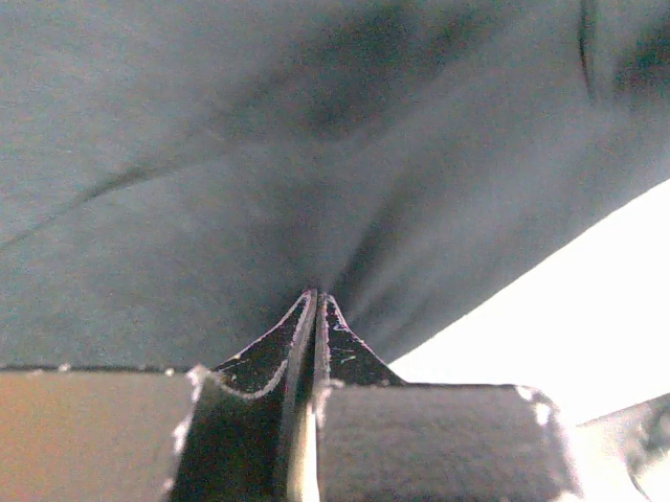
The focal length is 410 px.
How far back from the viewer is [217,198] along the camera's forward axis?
0.449ft

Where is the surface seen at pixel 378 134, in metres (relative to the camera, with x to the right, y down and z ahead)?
(0.015, -0.041, 0.139)

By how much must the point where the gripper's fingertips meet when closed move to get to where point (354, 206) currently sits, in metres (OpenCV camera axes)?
(0.013, -0.035, -0.002)

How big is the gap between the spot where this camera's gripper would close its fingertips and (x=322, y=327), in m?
0.04

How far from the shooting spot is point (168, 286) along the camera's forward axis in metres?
0.14

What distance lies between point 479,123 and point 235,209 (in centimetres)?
9.2

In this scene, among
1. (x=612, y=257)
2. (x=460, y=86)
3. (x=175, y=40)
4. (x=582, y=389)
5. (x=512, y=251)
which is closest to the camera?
(x=175, y=40)

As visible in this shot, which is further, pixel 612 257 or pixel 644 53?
pixel 612 257

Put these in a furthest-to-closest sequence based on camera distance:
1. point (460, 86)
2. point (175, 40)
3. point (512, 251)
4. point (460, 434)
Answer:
point (512, 251)
point (460, 86)
point (175, 40)
point (460, 434)

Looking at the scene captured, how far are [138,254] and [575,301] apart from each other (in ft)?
0.66

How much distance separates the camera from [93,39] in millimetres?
103

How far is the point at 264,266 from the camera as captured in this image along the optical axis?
14.9 centimetres

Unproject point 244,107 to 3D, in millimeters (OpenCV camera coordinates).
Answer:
(-27, -45, 125)

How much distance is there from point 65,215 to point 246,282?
61 mm

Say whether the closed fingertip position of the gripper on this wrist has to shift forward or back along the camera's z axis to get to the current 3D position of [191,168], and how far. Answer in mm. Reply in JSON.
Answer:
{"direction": "back", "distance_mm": 18}

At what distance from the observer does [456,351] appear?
19.5 centimetres

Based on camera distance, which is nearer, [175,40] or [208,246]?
[175,40]

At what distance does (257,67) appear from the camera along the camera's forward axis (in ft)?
0.39

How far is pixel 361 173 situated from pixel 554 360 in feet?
0.53

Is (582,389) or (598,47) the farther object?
(582,389)

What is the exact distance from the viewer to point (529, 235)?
0.18m

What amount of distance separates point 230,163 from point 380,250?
64mm

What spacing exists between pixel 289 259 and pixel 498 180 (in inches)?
3.38

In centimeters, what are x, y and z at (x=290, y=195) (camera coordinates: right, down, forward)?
(-1.5, -2.0, 14.2)

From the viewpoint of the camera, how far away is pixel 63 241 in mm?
127

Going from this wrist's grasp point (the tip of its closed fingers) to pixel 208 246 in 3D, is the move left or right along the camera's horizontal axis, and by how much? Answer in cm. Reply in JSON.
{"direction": "left", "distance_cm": 3.7}

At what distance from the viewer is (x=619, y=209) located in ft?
0.60
